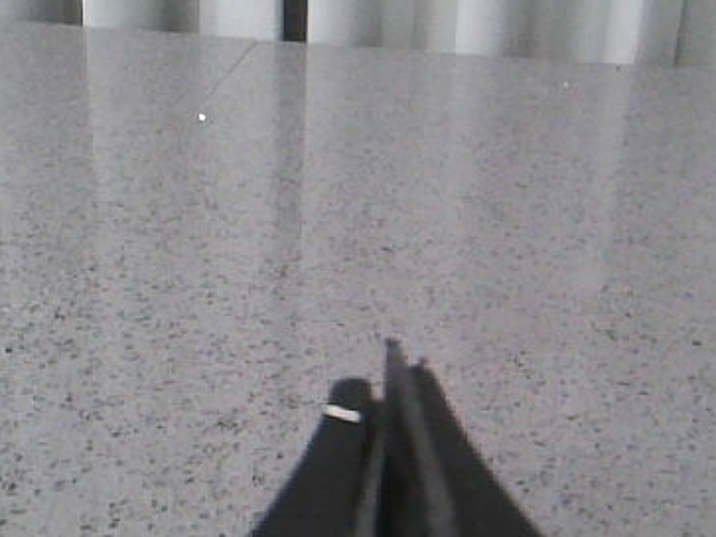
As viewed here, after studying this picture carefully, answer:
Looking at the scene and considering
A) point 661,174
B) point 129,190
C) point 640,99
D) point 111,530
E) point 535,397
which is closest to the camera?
point 111,530

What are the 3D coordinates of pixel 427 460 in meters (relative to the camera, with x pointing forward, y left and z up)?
(0.092, -0.006, -0.018)

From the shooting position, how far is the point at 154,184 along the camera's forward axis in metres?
0.460

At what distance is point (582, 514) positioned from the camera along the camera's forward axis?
0.865 ft

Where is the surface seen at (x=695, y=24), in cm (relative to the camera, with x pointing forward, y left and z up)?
(72.4, -25.6, 18.5)

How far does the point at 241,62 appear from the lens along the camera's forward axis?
0.674 metres

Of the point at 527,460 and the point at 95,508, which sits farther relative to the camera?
the point at 527,460

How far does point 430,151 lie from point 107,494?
30.4 cm

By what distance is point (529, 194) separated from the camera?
47.1 cm

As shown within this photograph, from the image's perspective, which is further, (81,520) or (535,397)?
(535,397)

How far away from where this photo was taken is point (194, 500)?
261 mm

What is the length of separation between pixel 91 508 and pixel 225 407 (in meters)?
0.054

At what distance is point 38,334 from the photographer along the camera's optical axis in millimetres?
331

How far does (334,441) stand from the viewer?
0.097 metres

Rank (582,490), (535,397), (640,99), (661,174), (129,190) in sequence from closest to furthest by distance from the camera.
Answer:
(582,490) < (535,397) < (129,190) < (661,174) < (640,99)

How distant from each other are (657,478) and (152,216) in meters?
0.242

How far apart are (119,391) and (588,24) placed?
53.0 cm

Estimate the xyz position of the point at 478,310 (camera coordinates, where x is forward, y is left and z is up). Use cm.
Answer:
(36.0, -4.4, -1.5)

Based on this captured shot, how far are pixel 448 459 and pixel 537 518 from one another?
0.588 feet

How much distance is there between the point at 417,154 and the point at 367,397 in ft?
1.362

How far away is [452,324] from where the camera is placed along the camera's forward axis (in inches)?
13.80

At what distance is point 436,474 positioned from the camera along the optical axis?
0.090 metres

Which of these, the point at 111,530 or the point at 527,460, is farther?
the point at 527,460
